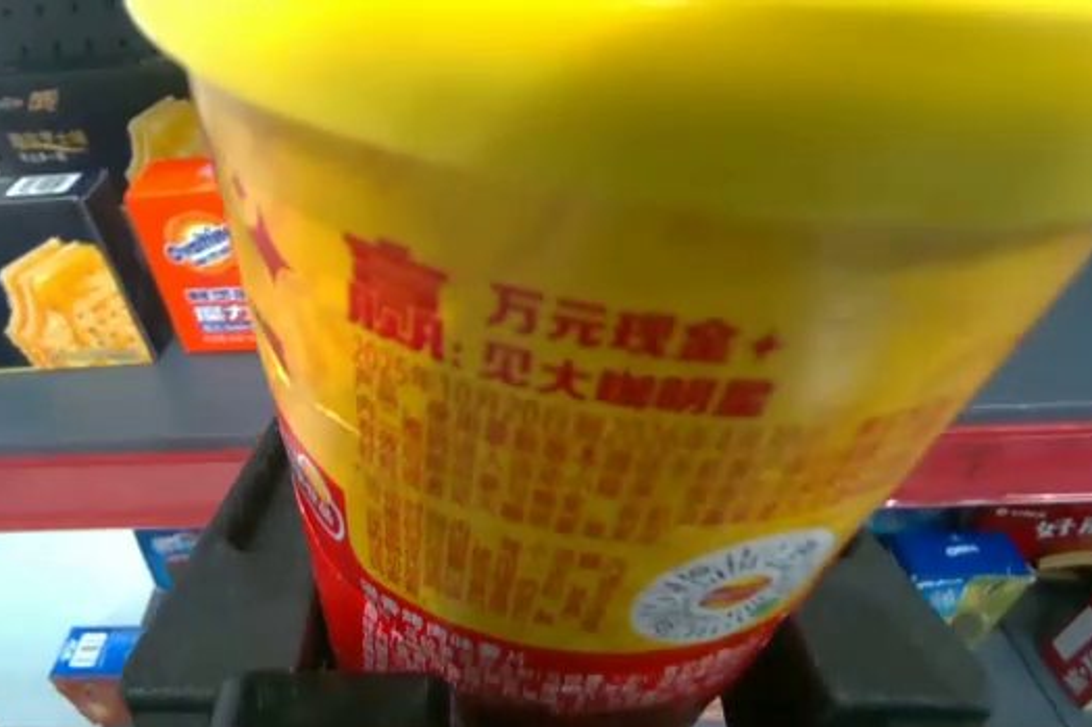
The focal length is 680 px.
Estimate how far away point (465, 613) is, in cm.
6.4
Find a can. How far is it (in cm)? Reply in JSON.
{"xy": [584, 332], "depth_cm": 4.2}
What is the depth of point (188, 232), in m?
0.335
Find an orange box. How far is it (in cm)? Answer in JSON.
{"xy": [176, 207], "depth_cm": 32.7}
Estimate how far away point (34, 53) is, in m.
0.479
